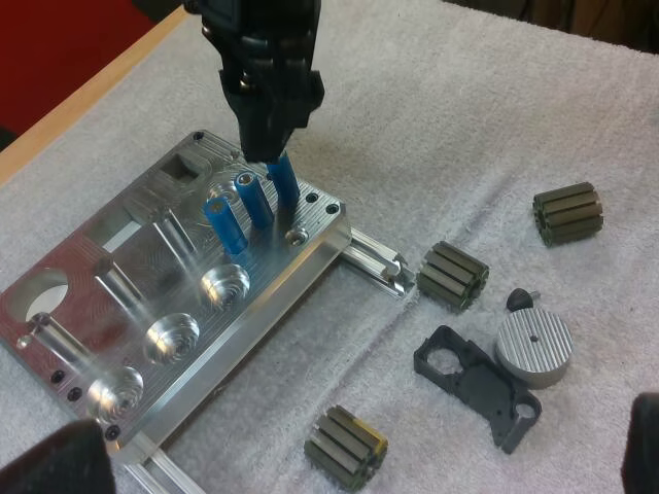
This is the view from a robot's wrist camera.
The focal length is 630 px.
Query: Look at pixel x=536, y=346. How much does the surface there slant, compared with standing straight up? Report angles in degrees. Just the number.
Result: 88
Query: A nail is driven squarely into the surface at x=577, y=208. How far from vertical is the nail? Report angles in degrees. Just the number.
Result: 20
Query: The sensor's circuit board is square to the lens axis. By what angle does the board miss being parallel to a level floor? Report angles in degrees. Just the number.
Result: 37
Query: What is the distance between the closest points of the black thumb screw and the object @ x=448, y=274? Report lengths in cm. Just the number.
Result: 1.8
